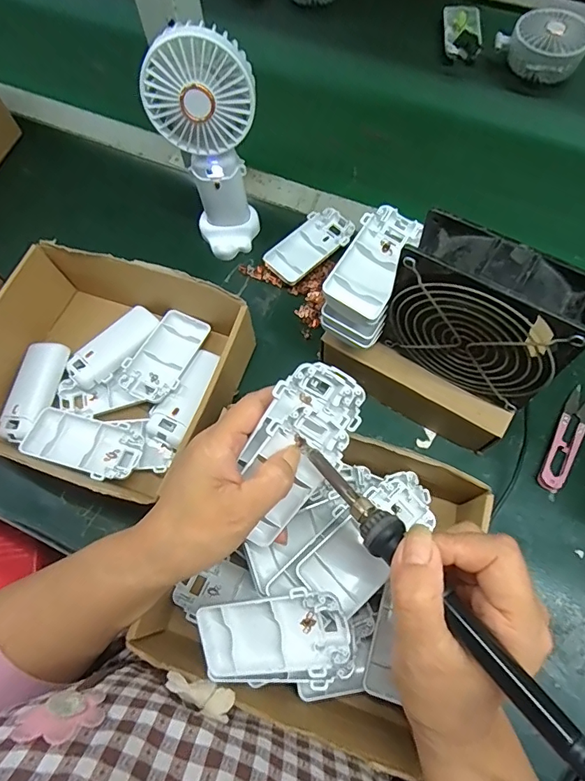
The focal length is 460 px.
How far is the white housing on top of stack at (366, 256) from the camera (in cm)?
34.7
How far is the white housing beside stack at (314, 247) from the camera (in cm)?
47.5
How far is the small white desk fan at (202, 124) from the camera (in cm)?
41.3
